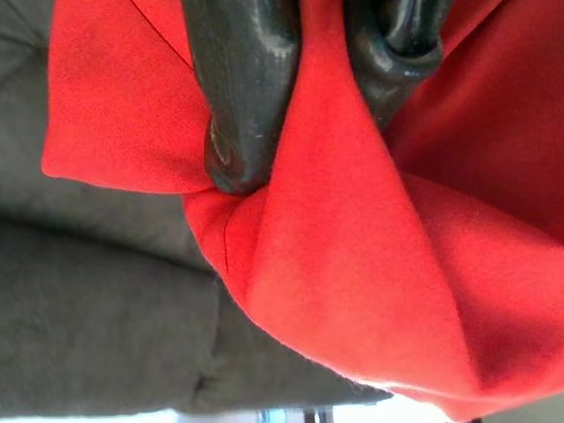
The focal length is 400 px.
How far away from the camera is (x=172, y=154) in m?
0.100

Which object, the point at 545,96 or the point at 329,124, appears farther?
the point at 545,96

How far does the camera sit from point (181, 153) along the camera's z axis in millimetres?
100

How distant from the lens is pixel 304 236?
0.194 ft

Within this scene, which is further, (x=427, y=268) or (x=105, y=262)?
(x=105, y=262)

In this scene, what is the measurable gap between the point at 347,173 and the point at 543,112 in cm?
5.1

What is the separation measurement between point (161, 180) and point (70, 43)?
3.9cm

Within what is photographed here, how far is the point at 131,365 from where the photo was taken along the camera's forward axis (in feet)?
1.733

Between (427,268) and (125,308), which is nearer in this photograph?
(427,268)

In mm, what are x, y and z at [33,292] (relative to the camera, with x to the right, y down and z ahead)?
(-265, 86, 435)

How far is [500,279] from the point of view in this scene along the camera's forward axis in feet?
0.224

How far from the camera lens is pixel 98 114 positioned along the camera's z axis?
98 mm

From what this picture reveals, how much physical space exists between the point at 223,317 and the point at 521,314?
0.642 metres

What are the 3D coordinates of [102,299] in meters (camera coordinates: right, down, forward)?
(-0.218, 0.107, 0.496)

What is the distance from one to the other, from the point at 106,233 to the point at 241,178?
0.505 metres

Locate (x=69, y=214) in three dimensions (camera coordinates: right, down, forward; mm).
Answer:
(-259, 4, 495)

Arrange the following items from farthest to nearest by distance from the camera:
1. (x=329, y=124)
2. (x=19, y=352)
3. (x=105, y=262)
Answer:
(x=105, y=262) → (x=19, y=352) → (x=329, y=124)

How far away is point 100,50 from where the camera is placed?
0.096 metres

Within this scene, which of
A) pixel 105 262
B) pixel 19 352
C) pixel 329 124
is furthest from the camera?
pixel 105 262

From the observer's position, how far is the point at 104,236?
53.4cm

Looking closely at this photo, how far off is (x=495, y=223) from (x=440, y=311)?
20 mm

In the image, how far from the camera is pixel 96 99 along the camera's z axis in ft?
0.321
